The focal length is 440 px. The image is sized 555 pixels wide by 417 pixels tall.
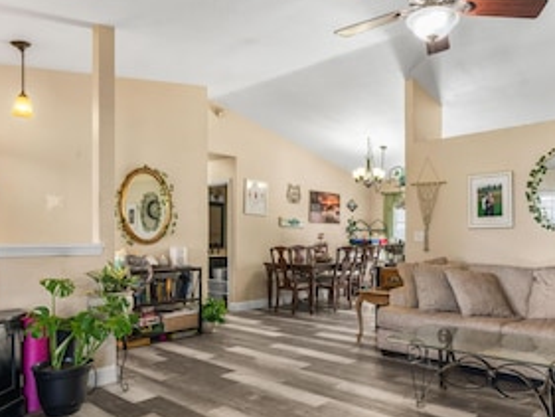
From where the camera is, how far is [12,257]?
317 centimetres

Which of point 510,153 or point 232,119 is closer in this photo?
point 510,153

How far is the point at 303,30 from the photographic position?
3826mm

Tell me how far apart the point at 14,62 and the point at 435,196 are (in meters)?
4.14

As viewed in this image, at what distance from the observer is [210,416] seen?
2.64 m

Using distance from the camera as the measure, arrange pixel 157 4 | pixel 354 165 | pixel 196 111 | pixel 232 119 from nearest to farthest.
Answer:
pixel 157 4 < pixel 196 111 < pixel 232 119 < pixel 354 165

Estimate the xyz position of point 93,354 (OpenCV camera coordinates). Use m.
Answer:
(-1.19, 1.02, 3.24)

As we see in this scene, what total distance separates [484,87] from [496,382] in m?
3.38

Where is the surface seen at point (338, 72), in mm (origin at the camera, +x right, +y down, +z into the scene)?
(765, -1504, 4938)

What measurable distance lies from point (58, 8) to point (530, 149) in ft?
12.7

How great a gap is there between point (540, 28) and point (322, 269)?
3982 millimetres

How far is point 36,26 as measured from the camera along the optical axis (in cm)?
375

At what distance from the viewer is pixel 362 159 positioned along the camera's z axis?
7912 millimetres

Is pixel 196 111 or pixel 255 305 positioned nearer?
pixel 196 111

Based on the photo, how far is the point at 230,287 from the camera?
21.0 feet

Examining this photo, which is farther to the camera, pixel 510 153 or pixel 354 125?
pixel 354 125

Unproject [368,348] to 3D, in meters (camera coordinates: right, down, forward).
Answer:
(0.91, 1.34, 3.98)

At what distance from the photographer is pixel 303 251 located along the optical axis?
680cm

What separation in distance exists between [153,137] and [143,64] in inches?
34.9

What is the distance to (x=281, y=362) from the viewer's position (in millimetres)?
3651

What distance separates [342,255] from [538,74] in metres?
3.82

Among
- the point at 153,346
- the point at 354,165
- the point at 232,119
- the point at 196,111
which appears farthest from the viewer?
the point at 354,165

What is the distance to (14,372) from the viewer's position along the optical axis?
9.22 ft
